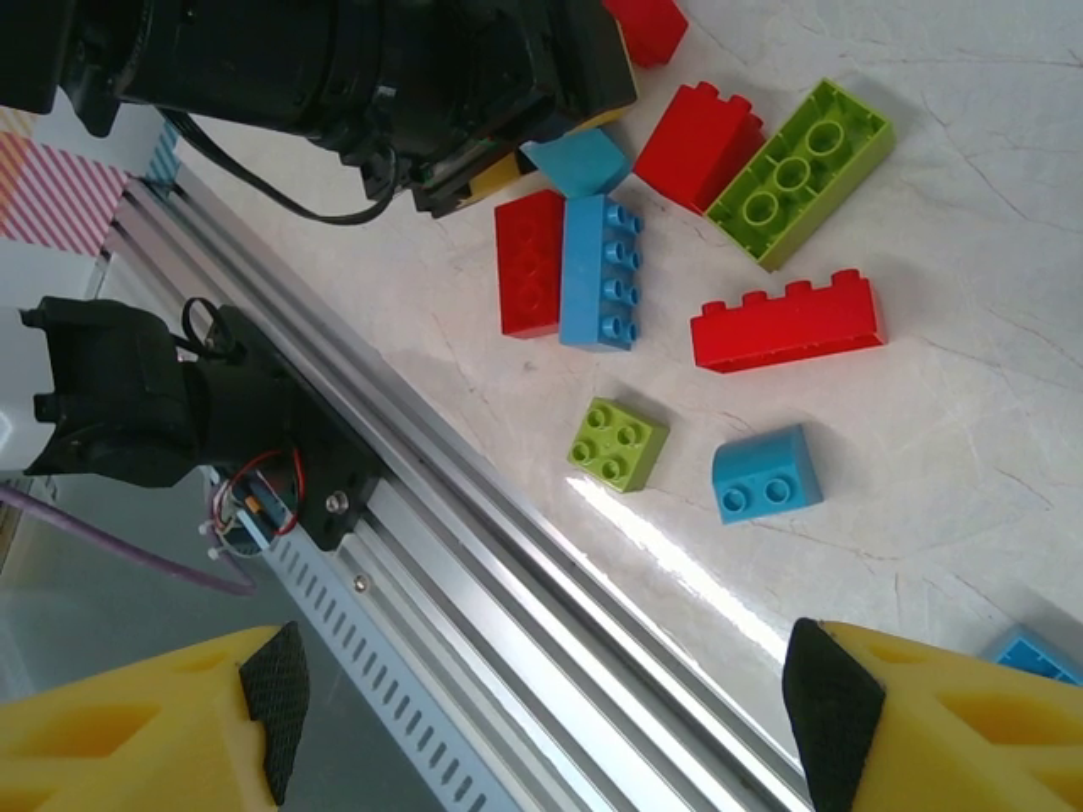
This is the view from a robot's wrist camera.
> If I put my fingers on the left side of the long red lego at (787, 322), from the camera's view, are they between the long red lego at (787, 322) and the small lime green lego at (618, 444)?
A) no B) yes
B
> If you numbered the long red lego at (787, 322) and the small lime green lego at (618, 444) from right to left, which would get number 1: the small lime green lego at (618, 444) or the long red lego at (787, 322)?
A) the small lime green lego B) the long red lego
B
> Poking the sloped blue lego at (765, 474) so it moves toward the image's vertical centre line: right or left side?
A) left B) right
B
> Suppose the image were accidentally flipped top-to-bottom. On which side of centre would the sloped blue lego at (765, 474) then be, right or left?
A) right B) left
A
